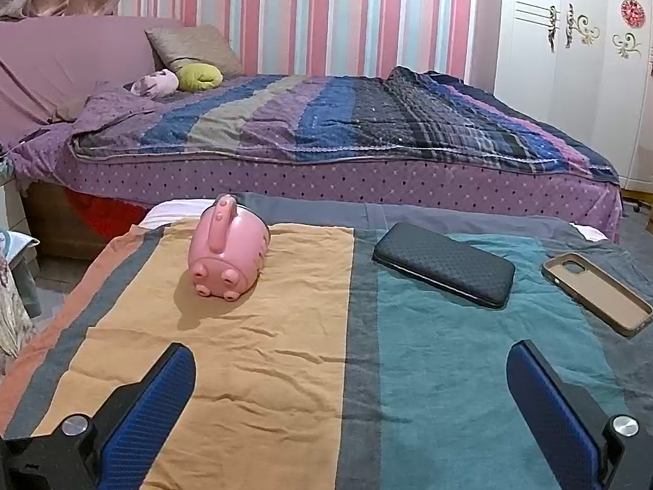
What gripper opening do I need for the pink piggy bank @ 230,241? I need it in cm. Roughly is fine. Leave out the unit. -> 7
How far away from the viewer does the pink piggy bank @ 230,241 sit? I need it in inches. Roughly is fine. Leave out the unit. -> 13
